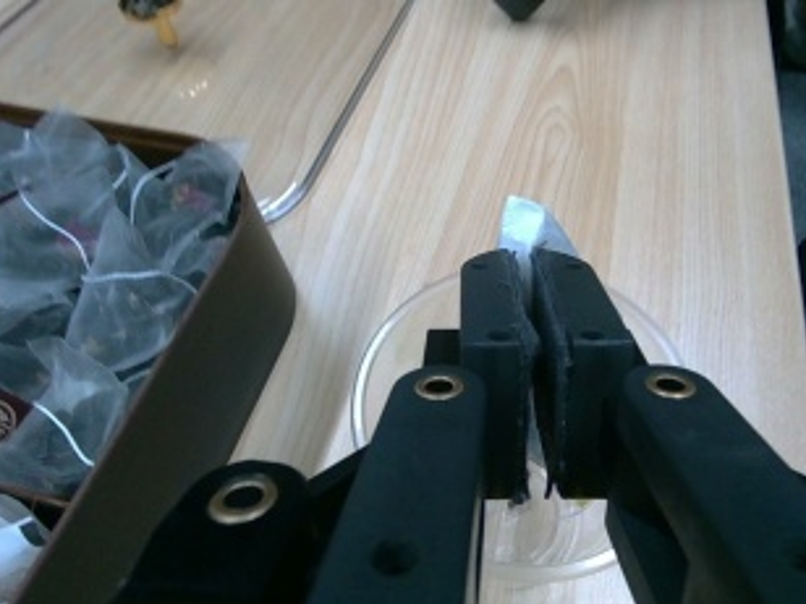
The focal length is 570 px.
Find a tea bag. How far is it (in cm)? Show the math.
Position in the image: (134, 299)
Edge pixels: (98, 359), (150, 256)
Apparent size = √((150 − 98)² + (359 − 256)²) = 115 px
True size ≈ 3.5 cm
Depth = focal length × true size / apparent size = 570 × 3.5 / 115 = 17.3 cm
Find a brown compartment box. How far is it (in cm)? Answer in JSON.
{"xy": [174, 440], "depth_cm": 17.1}
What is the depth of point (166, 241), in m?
0.185
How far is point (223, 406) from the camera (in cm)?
19.5
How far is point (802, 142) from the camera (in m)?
1.046
